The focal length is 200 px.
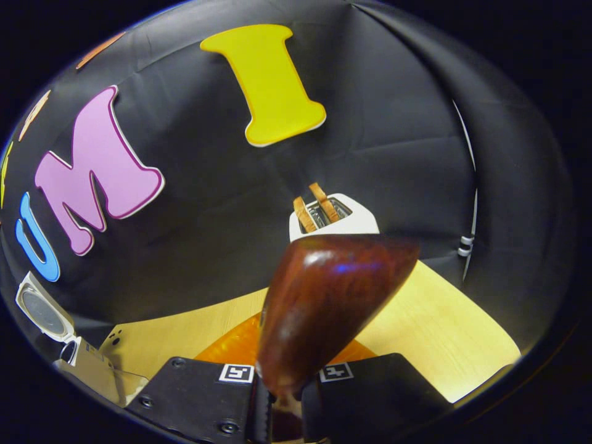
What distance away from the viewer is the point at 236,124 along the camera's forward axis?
28.4 centimetres

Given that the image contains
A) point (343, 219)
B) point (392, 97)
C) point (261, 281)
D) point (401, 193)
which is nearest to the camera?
point (343, 219)

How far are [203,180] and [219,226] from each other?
109 millimetres

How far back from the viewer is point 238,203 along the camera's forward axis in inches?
14.18

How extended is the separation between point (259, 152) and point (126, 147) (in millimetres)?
245

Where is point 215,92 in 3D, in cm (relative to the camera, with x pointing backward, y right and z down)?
(-24.0, -12.5, -24.5)

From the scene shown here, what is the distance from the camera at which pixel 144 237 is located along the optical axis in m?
0.31

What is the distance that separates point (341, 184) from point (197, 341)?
52.2 centimetres

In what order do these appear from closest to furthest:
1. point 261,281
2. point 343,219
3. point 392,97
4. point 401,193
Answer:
1. point 343,219
2. point 392,97
3. point 401,193
4. point 261,281

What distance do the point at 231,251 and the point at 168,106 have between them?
1.148 feet

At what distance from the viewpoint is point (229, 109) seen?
26.5 cm

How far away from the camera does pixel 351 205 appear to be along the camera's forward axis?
0.31 metres

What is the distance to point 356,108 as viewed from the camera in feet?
1.07

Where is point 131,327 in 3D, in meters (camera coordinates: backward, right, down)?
(-0.434, -0.595, 0.441)

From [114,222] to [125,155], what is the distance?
6.10 inches

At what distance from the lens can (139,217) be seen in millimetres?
287

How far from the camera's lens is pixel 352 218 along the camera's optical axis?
10.38 inches

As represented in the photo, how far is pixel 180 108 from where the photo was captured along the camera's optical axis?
0.23 metres

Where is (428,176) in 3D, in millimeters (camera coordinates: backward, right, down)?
(-374, 309, -122)

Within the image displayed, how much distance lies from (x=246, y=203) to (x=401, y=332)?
0.37 m

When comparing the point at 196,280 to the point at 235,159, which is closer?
the point at 235,159

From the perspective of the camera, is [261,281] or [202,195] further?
[261,281]

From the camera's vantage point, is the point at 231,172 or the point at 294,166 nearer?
the point at 231,172
